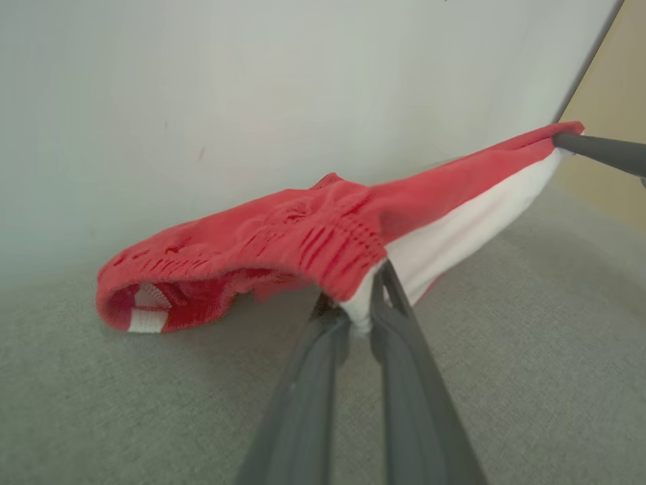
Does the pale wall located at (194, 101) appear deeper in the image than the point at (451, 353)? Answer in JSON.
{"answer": true}

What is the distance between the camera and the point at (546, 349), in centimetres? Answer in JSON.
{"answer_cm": 24.6}

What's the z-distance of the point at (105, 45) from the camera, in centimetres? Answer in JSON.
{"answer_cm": 28.2}

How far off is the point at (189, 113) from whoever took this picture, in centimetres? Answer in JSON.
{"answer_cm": 35.1}

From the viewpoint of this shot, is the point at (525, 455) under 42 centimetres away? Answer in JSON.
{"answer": true}

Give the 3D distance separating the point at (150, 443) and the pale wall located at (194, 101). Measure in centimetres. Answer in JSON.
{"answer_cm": 31.1}

